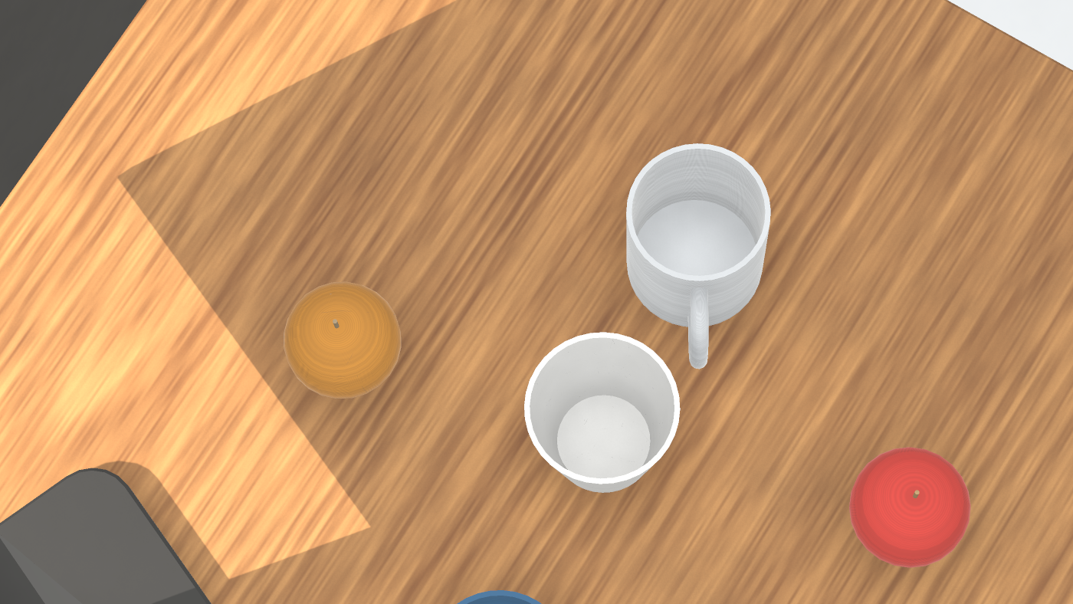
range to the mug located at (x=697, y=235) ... 1.59 metres
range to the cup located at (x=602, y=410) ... 1.56 metres
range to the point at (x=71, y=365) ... 1.58 metres
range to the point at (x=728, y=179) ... 1.54 metres
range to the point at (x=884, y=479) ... 1.49 metres
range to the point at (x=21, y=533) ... 1.55 metres
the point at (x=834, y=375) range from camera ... 1.56 metres
